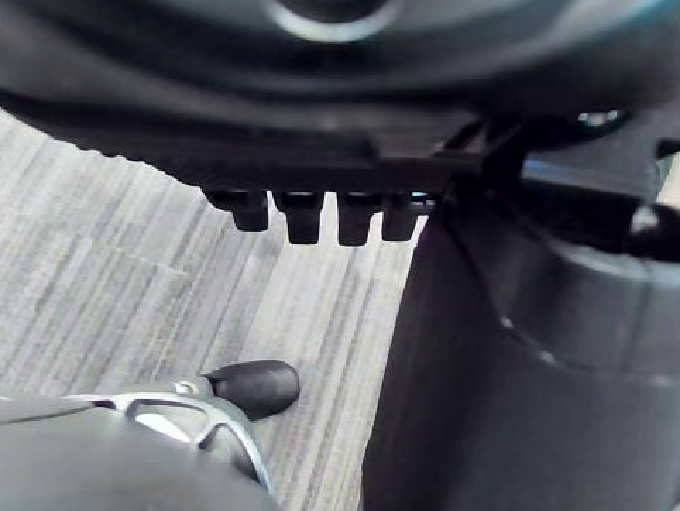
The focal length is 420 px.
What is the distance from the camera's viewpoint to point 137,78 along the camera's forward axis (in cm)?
5.1

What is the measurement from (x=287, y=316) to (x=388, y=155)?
545 mm

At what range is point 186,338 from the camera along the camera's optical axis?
563 mm

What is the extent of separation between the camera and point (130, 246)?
57.6 cm

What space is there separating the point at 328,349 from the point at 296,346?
0.044 meters

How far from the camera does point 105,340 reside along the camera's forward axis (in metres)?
0.547

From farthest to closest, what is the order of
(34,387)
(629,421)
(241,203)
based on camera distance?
(34,387) > (241,203) > (629,421)

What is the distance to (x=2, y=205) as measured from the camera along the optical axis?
563 millimetres

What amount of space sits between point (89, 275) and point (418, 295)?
60.3cm

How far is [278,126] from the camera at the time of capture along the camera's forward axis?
55 mm

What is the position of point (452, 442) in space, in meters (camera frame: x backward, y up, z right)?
(-0.054, -0.024, 0.015)

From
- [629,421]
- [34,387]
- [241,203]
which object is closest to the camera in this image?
[629,421]

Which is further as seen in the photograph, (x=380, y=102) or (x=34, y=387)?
(x=34, y=387)

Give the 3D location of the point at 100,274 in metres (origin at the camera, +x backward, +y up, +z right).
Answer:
(-0.563, -0.026, -0.322)

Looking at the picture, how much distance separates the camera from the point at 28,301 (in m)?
0.544

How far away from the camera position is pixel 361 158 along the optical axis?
6.3 cm

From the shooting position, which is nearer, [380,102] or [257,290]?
[380,102]

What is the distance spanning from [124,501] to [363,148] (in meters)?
0.143

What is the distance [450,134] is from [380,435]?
49mm

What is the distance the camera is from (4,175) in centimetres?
57.1

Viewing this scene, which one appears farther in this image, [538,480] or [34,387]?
[34,387]

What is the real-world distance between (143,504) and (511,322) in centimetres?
14.7

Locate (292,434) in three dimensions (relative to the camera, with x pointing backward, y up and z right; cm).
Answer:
(-56.1, -24.0, -6.3)
